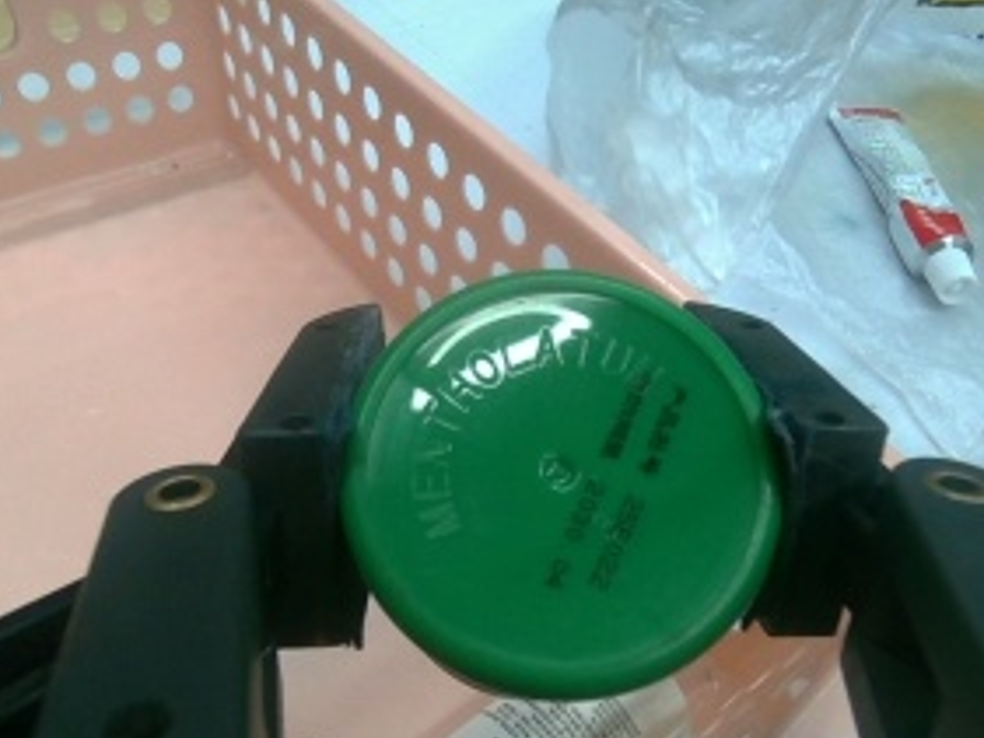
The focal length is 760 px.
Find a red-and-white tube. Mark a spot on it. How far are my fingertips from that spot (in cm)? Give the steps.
Where the fingertips would meet: at (528, 384), depth ~ 10.8 cm
Red-and-white tube: at (929, 232), depth ~ 28.2 cm
Forward = object depth - fingertip depth = 28.2 - 10.8 = 17.4 cm
Right of the fingertips ~ 15.7 cm
Down from the fingertips ~ -6.4 cm
Straight-line distance = sqrt(forward**2 + right**2 + down**2) = sqrt(17.4**2 + 15.7**2 + (-6.4)**2) = 24.3 cm
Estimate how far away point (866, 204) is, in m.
0.313
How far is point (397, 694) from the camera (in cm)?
17.6
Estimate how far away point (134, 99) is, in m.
0.263
